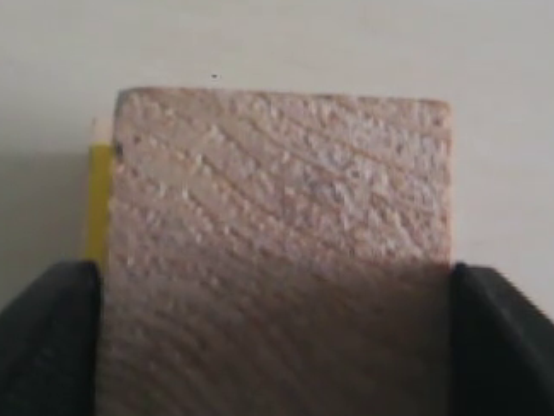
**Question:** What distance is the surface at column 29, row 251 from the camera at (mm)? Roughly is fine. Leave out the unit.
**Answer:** 295

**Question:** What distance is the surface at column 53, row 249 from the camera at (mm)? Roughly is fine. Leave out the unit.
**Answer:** 296

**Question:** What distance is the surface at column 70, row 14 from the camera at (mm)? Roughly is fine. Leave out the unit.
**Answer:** 302

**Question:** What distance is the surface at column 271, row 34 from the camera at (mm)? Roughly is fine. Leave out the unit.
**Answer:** 316

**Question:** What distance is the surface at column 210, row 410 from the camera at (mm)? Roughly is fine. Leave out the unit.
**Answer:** 82

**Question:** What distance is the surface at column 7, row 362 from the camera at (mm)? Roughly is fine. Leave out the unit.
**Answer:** 88

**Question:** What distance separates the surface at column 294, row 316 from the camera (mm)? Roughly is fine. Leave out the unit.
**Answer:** 101

